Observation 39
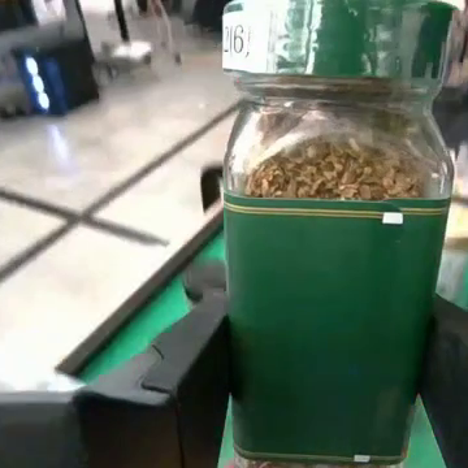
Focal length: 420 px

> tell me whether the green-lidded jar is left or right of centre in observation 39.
right
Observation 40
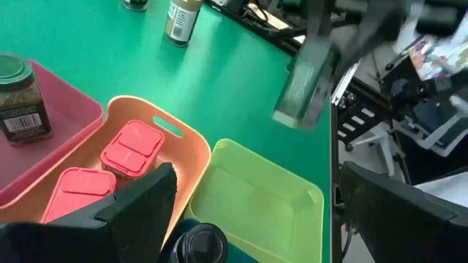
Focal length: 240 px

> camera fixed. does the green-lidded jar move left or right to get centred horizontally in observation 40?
right
